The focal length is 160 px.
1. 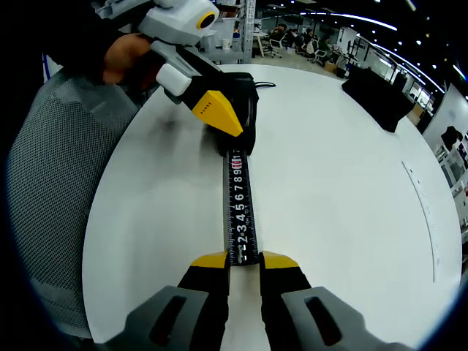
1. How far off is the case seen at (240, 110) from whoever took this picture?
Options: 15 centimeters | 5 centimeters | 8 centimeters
15 centimeters
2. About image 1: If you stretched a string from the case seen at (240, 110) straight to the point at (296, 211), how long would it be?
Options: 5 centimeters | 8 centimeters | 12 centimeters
12 centimeters
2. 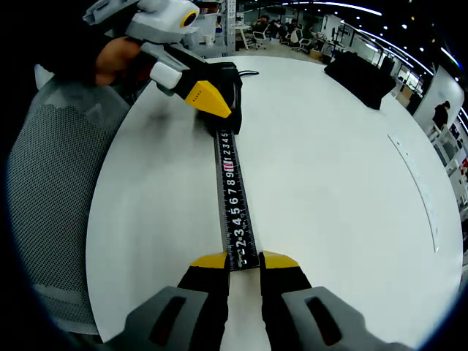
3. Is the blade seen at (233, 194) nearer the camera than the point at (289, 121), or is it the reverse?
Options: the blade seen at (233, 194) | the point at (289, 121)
the blade seen at (233, 194)
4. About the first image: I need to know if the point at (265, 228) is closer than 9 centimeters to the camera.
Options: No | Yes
No
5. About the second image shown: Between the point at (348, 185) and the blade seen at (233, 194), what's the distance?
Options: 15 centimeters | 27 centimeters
15 centimeters
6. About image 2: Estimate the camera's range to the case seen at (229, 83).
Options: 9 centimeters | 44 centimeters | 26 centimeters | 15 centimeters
15 centimeters
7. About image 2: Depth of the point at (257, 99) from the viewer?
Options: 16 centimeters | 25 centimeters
25 centimeters
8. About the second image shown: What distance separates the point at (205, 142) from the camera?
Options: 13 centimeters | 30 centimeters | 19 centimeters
19 centimeters
